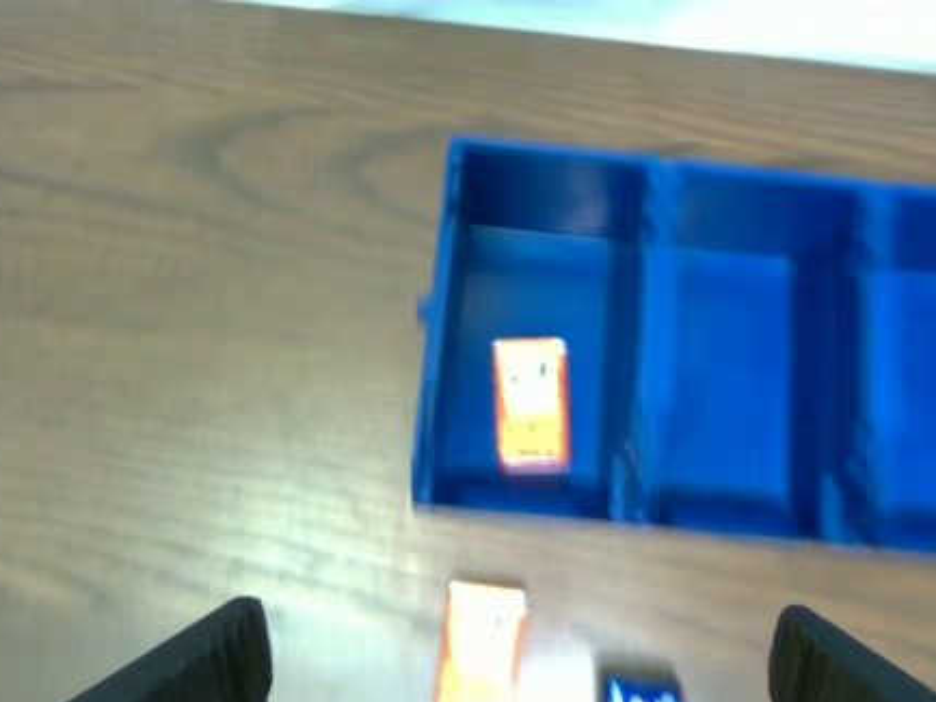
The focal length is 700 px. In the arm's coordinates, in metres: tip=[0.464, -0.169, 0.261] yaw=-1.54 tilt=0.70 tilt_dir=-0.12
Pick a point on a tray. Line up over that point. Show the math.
Tray: at (848, 519)
Where the gripper would land: (470, 577)
Gap right in the image ~ 0.169 m
Gap up in the image ~ 0.032 m
Image right, in the arm's axes = (cos(yaw), sin(yaw)) = (cos(-1.54), sin(-1.54)) = (0.031, -1.000)
Image up, in the arm's axes = (-sin(yaw), cos(yaw)) = (1.000, 0.031)
Move = gap right * image right + gap up * image up = 0.169 * (0.031, -1.000) + 0.032 * (1.000, 0.031) = (0.037, -0.168) m
Target = tip + move = (0.464, -0.169) + (0.037, -0.168) = (0.501, -0.337) m
Length of the move = sqrt(0.037**2 + (-0.168)**2) = 0.172 m
Lined up before moving (within 0.02 m)? 0.172 >= 0.02, so no
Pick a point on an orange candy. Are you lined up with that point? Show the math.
Orange candy: at (528, 405)
Where the gripper would land: (470, 577)
Gap right in the image ~ 0.026 m
Gap up in the image ~ 0.086 m
Image right, in the arm's axes = (cos(yaw), sin(yaw)) = (cos(-1.54), sin(-1.54)) = (0.031, -1.000)
Image up, in the arm's axes = (-sin(yaw), cos(yaw)) = (1.000, 0.031)
Move = gap right * image right + gap up * image up = 0.026 * (0.031, -1.000) + 0.086 * (1.000, 0.031) = (0.087, -0.023) m
Target = tip + move = (0.464, -0.169) + (0.087, -0.023) = (0.551, -0.192) m
Length of the move = sqrt(0.087**2 + (-0.023)**2) = 0.090 m
Lined up (within 0.02 m)? 0.090 >= 0.02, so no
